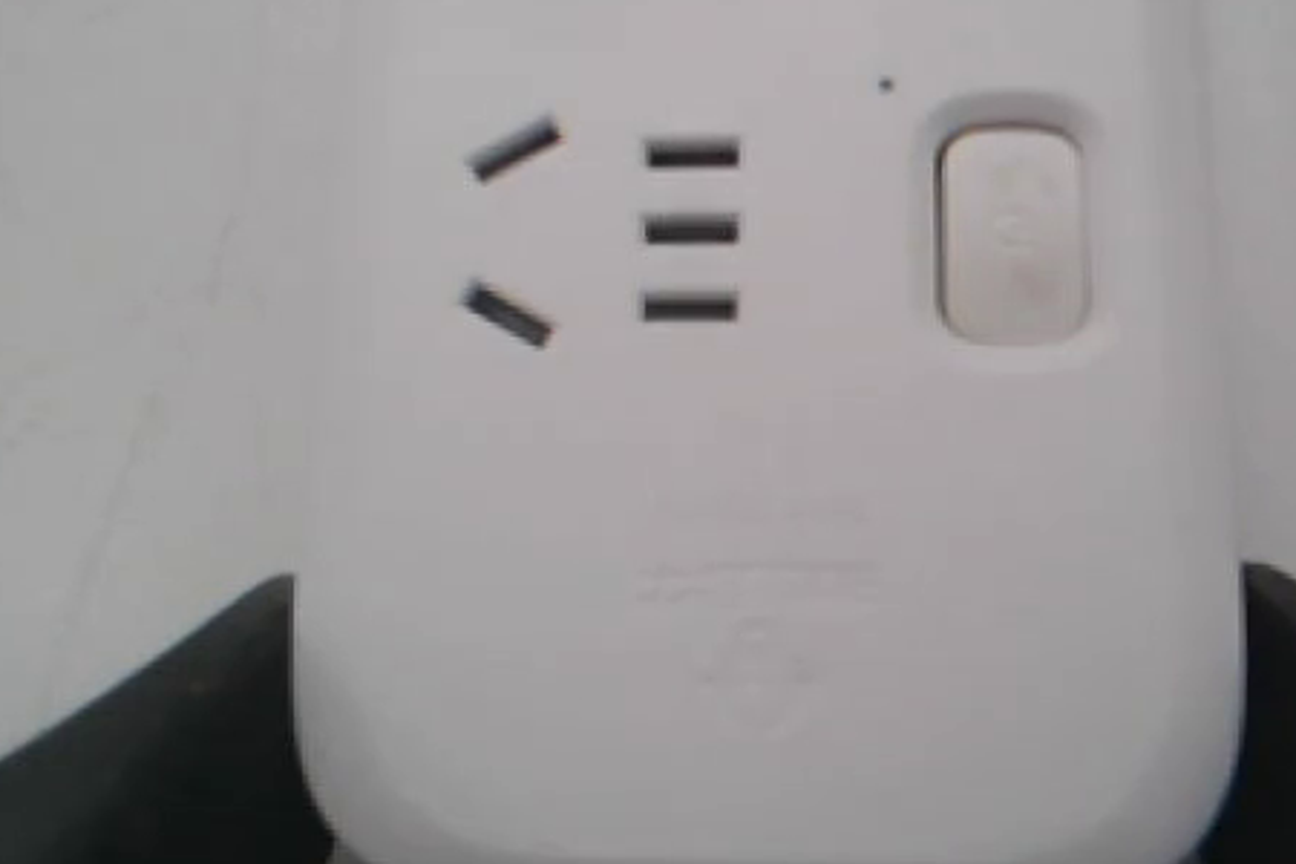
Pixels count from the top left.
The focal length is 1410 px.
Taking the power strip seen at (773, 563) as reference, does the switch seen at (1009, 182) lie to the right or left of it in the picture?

right

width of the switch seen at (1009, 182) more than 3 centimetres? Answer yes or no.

No.

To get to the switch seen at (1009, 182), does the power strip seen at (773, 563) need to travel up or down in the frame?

up

